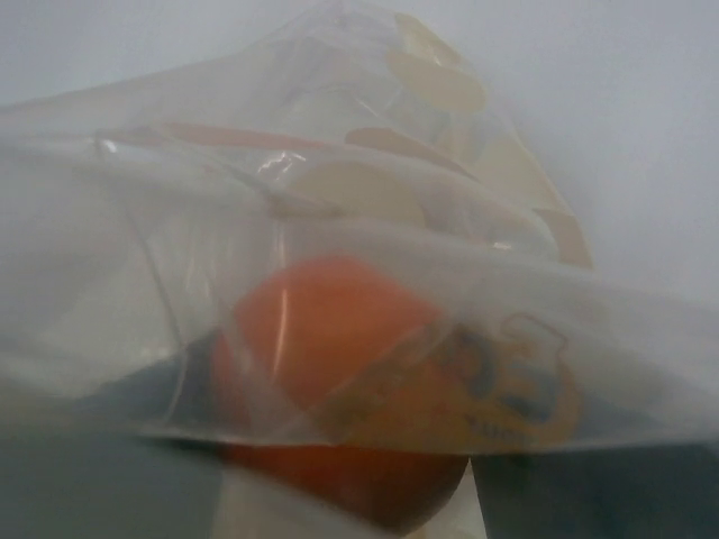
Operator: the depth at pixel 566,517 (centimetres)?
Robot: around 7cm
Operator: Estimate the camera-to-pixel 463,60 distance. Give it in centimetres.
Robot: around 16cm
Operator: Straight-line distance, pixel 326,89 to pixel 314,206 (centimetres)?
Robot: around 5cm
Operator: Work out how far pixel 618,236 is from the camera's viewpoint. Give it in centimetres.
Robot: around 15cm
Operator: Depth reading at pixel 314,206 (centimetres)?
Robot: around 17cm
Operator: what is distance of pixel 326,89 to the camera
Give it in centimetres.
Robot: around 17cm
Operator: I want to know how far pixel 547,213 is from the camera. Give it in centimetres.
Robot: around 16cm
